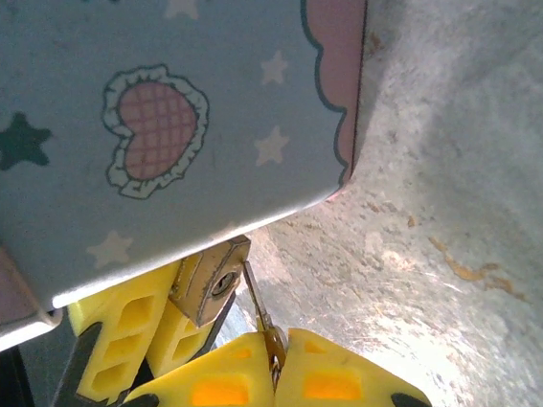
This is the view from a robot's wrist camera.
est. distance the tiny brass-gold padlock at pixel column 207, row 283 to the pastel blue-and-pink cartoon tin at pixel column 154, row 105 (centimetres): 6
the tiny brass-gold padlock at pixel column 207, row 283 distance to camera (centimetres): 10
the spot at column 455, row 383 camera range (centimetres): 7
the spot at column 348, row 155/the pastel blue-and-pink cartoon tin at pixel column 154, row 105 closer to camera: pastel blue-and-pink cartoon tin at pixel column 154, row 105
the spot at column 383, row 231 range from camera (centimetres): 7
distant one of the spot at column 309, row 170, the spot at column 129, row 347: spot at column 129, row 347
